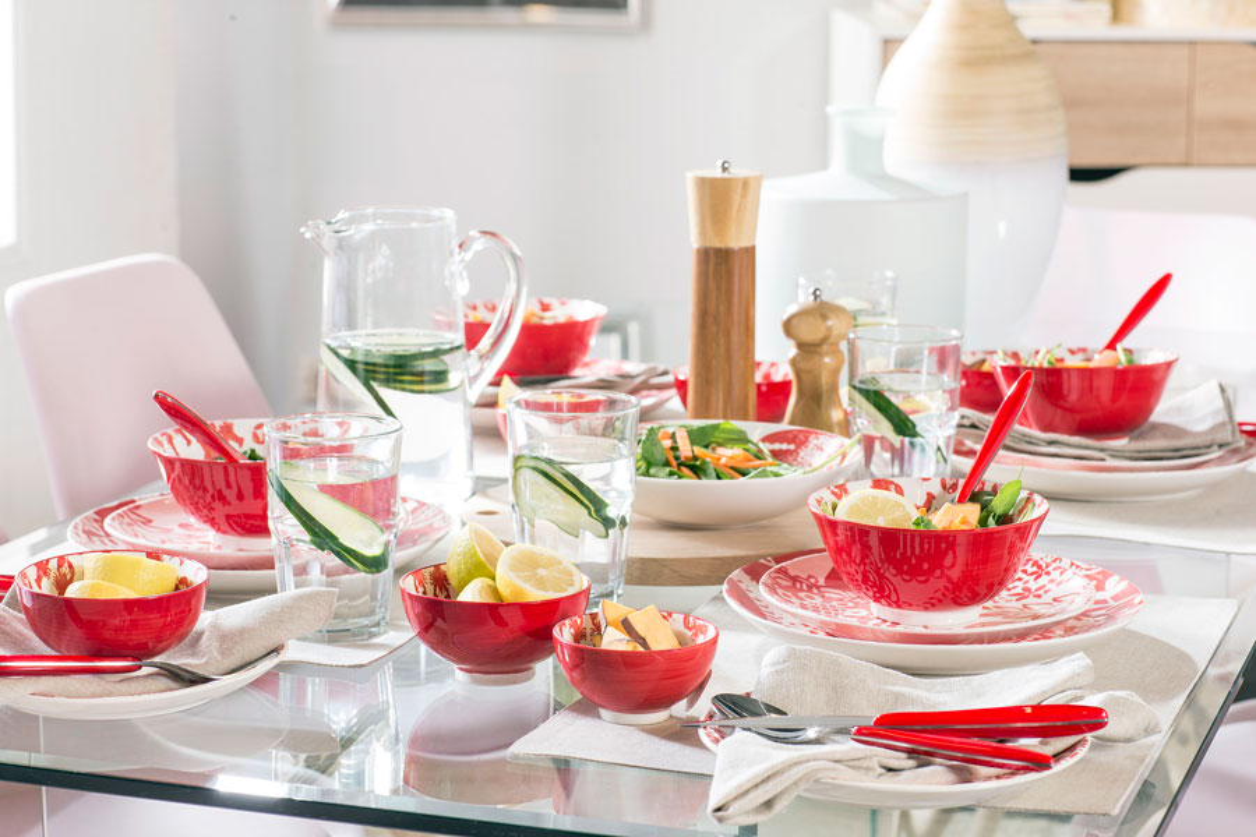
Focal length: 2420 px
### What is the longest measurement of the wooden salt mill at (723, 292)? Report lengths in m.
About 0.2 m

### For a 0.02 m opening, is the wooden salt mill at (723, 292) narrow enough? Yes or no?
No

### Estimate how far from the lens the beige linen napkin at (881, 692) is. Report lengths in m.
About 1.5 m

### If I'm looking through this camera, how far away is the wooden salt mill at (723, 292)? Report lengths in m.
About 2.1 m

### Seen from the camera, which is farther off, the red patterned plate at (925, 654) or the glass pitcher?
The glass pitcher

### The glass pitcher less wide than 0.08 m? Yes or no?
No

